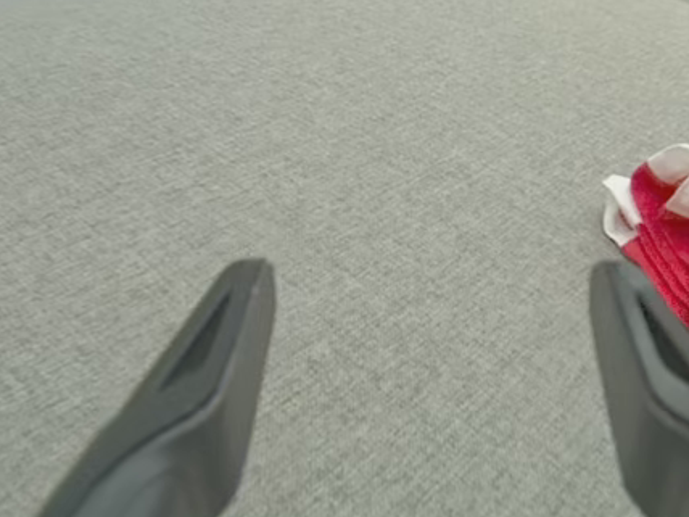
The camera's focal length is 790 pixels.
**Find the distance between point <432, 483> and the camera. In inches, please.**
6.2 inches.

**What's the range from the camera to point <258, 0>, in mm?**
369 millimeters.

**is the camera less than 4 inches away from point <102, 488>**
Yes.

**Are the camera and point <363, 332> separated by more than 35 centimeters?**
No.

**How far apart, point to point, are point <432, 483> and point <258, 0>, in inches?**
10.8 inches.

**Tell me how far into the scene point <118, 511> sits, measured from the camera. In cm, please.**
6.9 centimeters.

